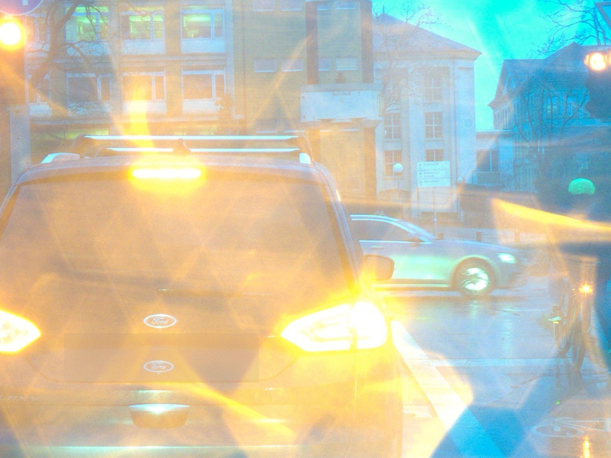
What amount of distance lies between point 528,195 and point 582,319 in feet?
4.19

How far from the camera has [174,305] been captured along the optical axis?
475 cm

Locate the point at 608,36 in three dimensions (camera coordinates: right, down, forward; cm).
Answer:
(358, -226, 1542)

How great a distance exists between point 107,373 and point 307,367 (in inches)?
28.7

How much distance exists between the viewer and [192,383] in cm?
473

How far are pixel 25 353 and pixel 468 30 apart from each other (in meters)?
11.7

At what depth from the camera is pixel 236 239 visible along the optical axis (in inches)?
188

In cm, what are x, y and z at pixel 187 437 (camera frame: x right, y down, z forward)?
(-43, 75, 474)

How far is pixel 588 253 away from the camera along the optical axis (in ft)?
40.9

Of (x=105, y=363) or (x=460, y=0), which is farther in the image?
(x=460, y=0)

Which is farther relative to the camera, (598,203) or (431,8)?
(431,8)

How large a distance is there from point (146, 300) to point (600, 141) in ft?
27.8

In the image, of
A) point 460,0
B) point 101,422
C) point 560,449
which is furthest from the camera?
point 460,0

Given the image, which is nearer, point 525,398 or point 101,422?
point 101,422

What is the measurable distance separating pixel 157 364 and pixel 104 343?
205mm

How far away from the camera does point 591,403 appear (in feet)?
40.4

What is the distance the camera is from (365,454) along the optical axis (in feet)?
15.6

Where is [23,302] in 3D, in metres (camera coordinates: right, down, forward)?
(-1.01, 0.26, 4.71)

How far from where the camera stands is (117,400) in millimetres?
4706

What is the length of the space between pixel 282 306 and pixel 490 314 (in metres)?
8.14

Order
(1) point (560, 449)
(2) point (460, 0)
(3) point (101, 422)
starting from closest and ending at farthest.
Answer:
1. (3) point (101, 422)
2. (1) point (560, 449)
3. (2) point (460, 0)

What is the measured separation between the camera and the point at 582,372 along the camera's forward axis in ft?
40.7

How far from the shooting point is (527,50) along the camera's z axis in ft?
41.4
